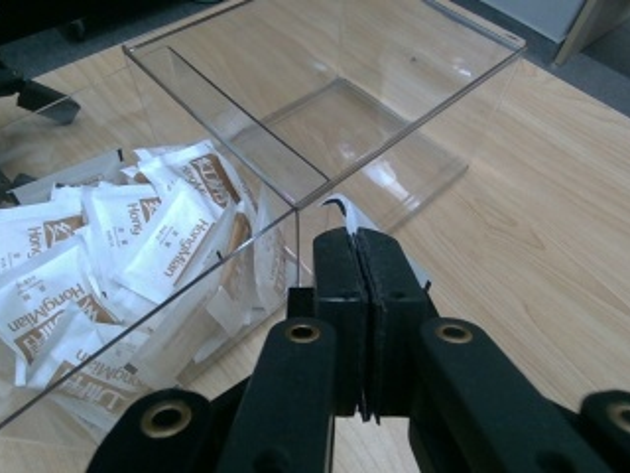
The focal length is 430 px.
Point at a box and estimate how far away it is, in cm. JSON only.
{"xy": [339, 93], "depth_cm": 39.5}
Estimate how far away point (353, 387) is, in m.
0.081
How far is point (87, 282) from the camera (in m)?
0.208
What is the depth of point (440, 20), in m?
0.298
